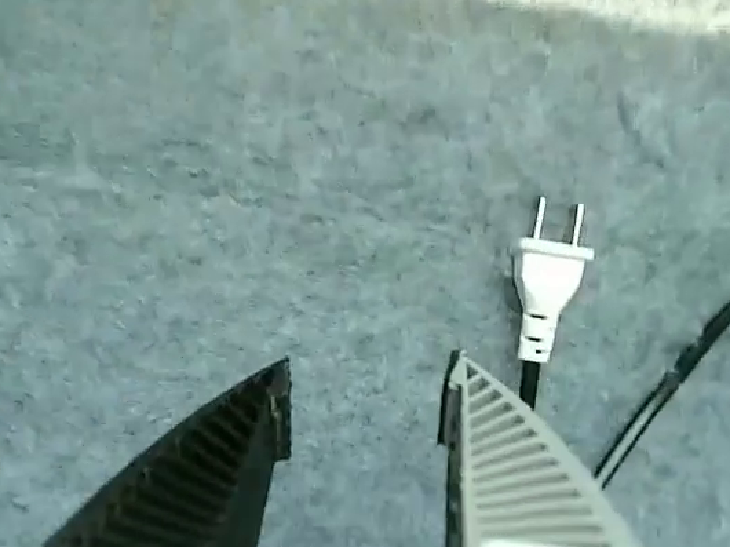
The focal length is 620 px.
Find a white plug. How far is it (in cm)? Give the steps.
Pixel: (548, 267)
Endpoints: (514, 265), (575, 292)
Size in pixels = √((575 − 514)² + (292 − 265)²) = 67 px
Physical size ≈ 2.0 cm
Depth = focal length × physical size / size in pixels = 620 × 2.0 / 67 = 18.5 cm
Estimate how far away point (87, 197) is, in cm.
20.1
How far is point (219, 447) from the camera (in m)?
0.104
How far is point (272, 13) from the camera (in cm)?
19.6
